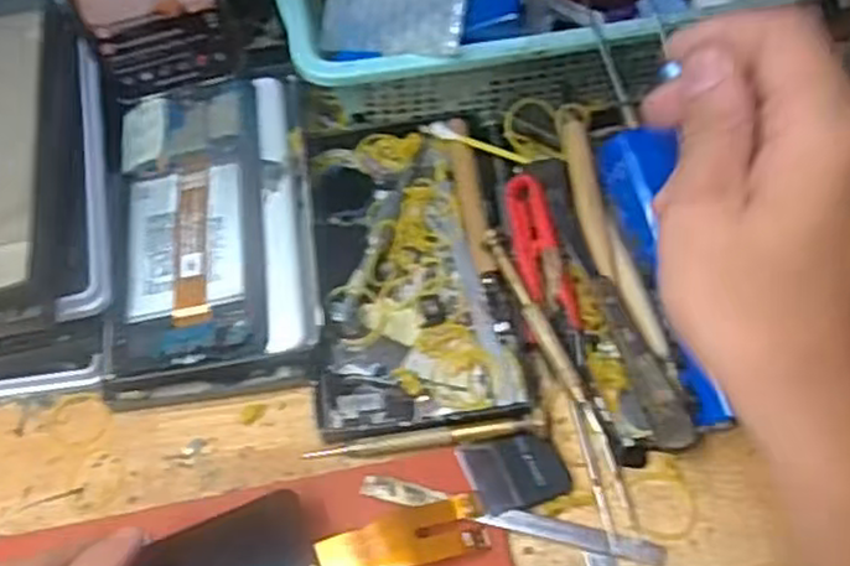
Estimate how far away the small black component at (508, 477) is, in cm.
38.0
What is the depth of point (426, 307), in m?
0.423
